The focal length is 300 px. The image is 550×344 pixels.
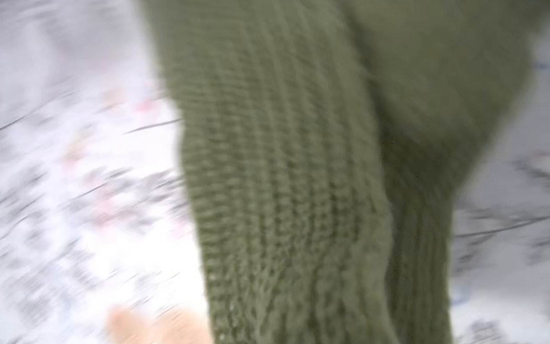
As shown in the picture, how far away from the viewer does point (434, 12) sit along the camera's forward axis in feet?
0.355

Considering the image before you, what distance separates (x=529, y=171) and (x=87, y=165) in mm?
211

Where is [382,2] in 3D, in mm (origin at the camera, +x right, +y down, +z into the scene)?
(41, -59, 113)

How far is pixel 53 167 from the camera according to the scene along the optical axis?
180 mm

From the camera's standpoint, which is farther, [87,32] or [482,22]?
[87,32]

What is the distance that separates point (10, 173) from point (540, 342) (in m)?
0.290

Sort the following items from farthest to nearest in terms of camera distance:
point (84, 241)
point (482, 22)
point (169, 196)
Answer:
point (84, 241)
point (169, 196)
point (482, 22)

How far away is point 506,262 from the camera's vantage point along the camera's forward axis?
0.112 m

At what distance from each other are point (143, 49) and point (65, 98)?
58mm

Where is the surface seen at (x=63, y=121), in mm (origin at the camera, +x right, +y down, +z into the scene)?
(-121, -27, 174)

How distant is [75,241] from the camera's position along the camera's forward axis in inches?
7.13

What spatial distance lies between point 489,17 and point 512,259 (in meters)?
0.084

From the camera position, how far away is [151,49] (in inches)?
5.94

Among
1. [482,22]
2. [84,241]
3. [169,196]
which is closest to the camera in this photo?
[482,22]

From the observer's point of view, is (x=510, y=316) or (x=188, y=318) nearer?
(x=510, y=316)

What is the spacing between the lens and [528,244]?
0.360 feet

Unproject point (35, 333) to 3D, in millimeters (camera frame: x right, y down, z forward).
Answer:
(-162, 102, 201)

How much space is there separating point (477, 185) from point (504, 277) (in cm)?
3.6

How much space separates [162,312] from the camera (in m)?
0.166

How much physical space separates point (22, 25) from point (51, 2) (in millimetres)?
26

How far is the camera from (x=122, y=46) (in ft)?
0.514

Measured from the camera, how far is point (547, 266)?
108 millimetres
